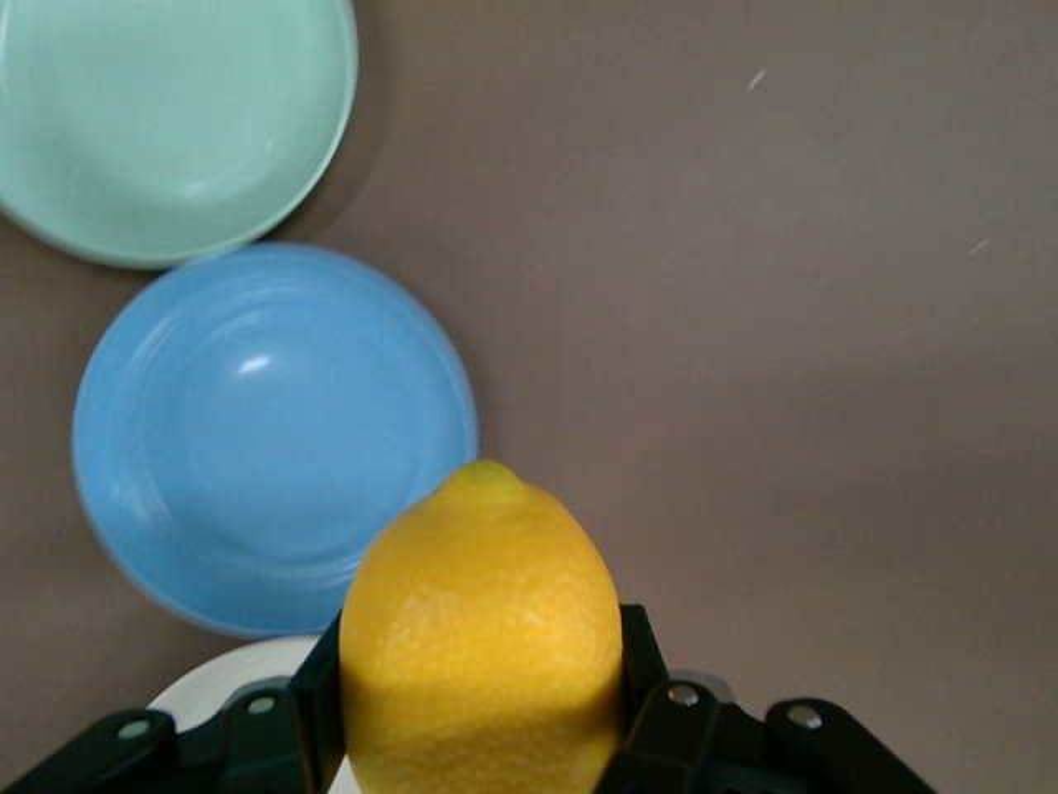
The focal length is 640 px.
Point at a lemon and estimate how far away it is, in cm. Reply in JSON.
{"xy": [480, 645], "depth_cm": 11.3}
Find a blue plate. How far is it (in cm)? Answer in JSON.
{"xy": [273, 401], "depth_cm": 33.4}
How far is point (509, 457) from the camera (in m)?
0.36
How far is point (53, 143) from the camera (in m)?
0.31
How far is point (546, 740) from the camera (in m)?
0.11
